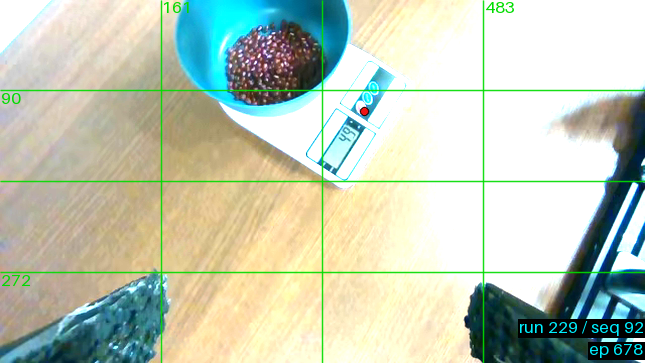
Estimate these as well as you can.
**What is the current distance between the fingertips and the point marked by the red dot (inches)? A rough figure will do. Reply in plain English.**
Distance from the fingertips to the point marked by the red dot: 12in.

